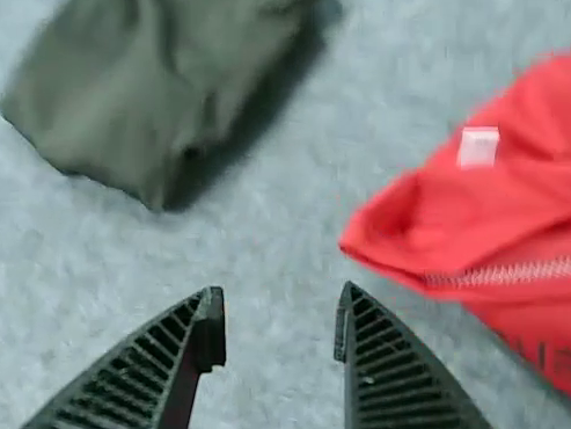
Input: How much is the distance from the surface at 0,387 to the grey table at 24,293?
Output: About 0.059 m.
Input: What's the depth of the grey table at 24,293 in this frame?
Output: About 0.321 m.
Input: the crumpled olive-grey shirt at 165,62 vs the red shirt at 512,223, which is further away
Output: The crumpled olive-grey shirt.
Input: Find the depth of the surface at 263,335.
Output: About 0.268 m.
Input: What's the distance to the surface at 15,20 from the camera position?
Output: About 0.367 m.
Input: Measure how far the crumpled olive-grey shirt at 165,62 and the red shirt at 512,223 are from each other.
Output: About 0.189 m.
